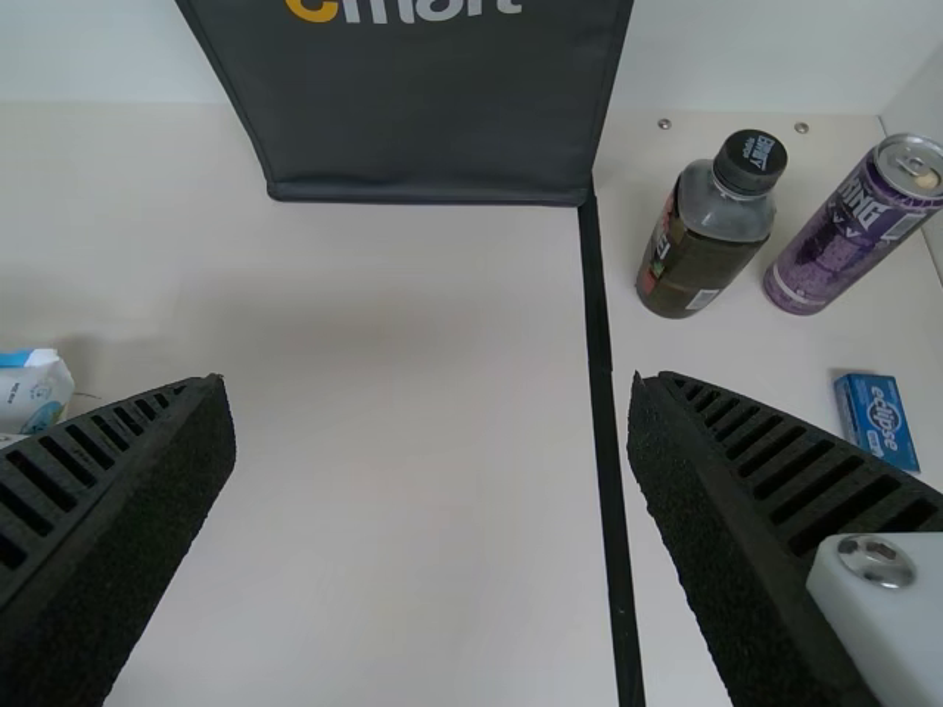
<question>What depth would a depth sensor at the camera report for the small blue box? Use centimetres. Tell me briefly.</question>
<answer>The distance between the lens and the small blue box is 44.4cm.</answer>
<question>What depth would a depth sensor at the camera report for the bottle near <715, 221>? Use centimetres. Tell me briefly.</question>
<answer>The distance between the lens and the bottle near <715, 221> is 38.3cm.</answer>
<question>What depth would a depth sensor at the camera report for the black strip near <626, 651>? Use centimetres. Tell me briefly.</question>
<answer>The distance between the lens and the black strip near <626, 651> is 38.8cm.</answer>
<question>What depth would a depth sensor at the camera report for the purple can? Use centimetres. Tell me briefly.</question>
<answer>The distance between the lens and the purple can is 36.6cm.</answer>
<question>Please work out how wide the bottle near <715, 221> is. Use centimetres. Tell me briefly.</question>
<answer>In reality, the bottle near <715, 221> is 6.9cm wide.</answer>
